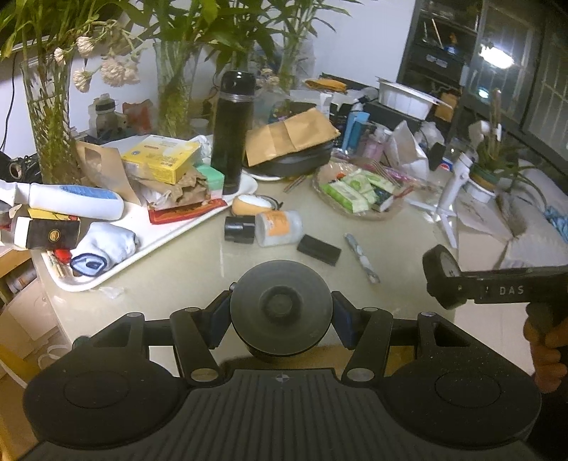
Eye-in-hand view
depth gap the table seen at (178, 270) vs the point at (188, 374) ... 28.5 cm
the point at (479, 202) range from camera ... 130.7 cm
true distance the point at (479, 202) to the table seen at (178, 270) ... 170.6 cm
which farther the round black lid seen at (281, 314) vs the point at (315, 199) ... The point at (315, 199)
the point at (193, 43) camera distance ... 37.0 cm
